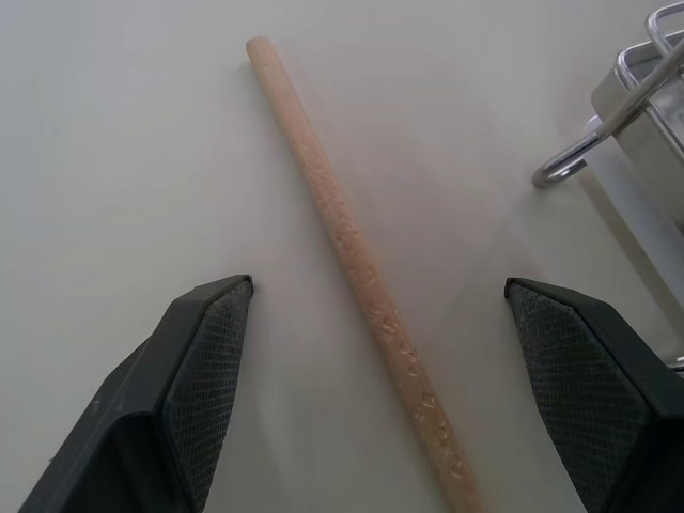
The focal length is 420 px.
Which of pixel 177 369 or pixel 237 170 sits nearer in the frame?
pixel 177 369

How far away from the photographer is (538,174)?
0.363 ft

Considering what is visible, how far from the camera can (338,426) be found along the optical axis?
9.2 centimetres

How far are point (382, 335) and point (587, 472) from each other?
0.143 feet

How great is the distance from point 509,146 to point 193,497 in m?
0.11

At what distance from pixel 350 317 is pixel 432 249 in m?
0.03

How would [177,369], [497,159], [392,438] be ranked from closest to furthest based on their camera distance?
[177,369] < [392,438] < [497,159]

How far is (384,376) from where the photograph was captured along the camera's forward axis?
0.313 ft

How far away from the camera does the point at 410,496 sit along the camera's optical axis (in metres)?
0.09

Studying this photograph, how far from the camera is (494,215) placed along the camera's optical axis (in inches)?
4.36

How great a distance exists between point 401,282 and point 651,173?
0.191 feet

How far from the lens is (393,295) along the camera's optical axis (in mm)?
102

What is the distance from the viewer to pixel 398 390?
0.09 metres

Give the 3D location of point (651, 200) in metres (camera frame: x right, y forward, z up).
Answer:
(0.076, 0.102, 0.015)

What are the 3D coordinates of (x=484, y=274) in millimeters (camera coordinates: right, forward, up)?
(36, 105, -3)

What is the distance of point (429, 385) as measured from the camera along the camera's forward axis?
90 mm

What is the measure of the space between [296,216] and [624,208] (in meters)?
0.08

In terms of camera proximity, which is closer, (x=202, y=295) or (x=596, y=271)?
(x=202, y=295)

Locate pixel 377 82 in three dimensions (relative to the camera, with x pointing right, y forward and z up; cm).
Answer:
(1.1, 12.1, 5.1)

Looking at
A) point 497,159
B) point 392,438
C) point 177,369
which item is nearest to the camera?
point 177,369

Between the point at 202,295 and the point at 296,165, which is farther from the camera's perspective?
the point at 296,165

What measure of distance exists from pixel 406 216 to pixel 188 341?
0.207 feet

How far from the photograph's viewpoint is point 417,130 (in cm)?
11.7
